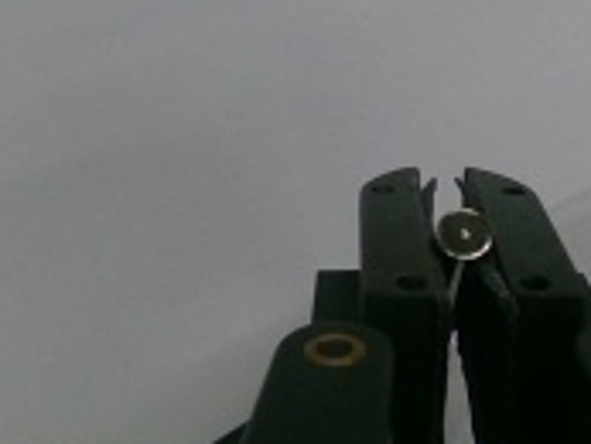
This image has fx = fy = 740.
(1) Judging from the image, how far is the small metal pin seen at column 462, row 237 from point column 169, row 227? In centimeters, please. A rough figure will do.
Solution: Roughly 7 centimeters.
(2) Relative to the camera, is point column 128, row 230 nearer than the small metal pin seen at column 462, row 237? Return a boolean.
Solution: False
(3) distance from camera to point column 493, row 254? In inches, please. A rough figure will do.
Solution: Roughly 3 inches.
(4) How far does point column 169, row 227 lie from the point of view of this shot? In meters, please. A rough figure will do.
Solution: Roughly 0.15 meters.
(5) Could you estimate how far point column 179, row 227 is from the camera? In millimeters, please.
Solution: Roughly 146 millimeters.
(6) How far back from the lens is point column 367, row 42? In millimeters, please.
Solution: Roughly 157 millimeters.
